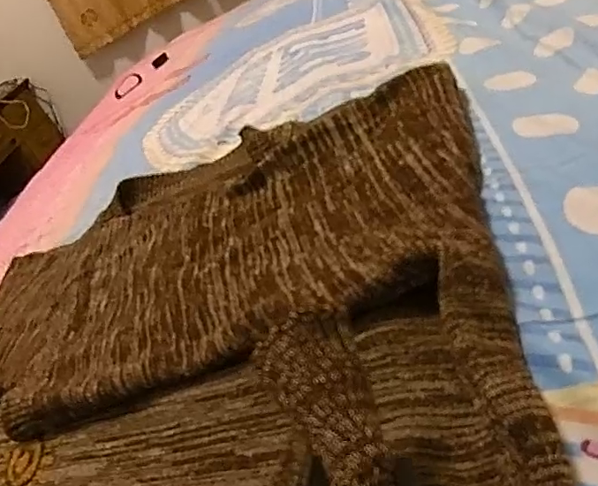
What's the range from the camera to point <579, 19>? 32.3 cm from the camera.
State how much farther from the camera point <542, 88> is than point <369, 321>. That's about 8.5 cm.
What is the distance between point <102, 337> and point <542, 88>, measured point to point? Around 26.2 cm, point to point.
